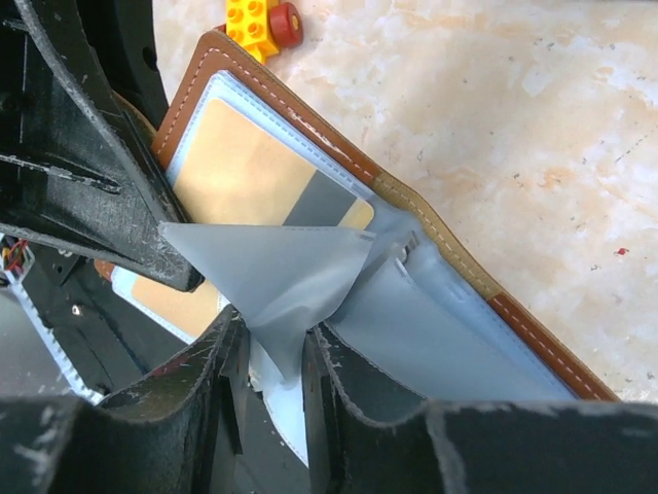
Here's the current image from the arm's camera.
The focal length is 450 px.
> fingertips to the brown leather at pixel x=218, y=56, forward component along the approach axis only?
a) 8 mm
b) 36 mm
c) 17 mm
b
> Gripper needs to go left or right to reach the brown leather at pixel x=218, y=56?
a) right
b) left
b
